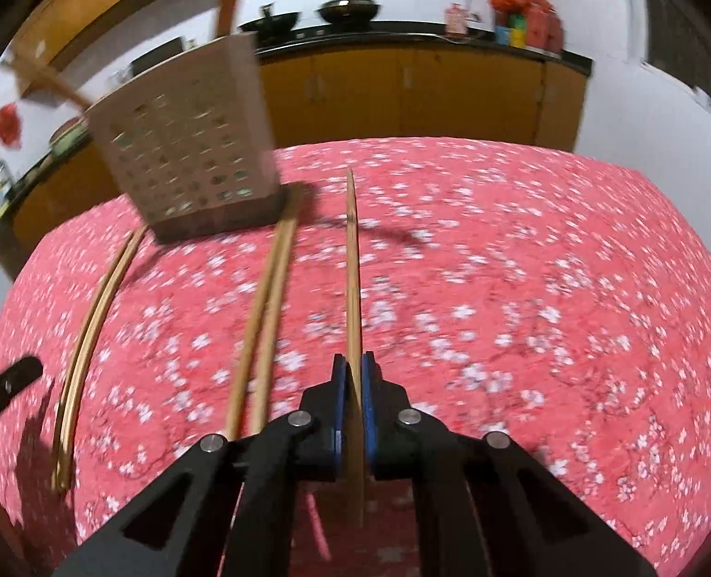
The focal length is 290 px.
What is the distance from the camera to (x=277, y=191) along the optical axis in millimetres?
206

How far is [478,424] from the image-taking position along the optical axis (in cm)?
10.6

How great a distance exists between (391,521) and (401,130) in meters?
1.416

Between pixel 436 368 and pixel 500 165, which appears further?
pixel 500 165

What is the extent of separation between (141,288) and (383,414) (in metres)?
0.204

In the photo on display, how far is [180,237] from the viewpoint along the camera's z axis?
208mm

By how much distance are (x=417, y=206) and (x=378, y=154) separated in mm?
100

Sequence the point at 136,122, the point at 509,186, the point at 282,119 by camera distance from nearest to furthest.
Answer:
the point at 136,122
the point at 509,186
the point at 282,119

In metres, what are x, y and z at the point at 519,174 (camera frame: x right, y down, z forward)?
(0.168, -0.117, 0.242)

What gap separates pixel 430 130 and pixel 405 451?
144.4cm

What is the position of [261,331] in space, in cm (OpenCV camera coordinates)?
(-5.0, 2.3, 14.6)

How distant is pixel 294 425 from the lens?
7.2cm

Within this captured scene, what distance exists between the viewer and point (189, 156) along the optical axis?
0.509 ft

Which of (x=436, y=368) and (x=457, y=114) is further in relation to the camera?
(x=457, y=114)

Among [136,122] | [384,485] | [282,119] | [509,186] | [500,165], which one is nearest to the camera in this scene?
[384,485]

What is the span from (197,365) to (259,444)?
9.3 cm

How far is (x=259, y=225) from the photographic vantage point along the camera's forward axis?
0.683 ft

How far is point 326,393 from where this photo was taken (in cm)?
8.8

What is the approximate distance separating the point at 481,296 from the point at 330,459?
4.80 inches

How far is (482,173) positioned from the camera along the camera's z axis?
0.793 ft

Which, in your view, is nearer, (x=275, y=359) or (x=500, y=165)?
(x=275, y=359)

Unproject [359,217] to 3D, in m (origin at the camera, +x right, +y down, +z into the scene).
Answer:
(0.003, -0.051, 0.203)

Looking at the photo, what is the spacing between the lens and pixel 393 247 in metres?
0.179
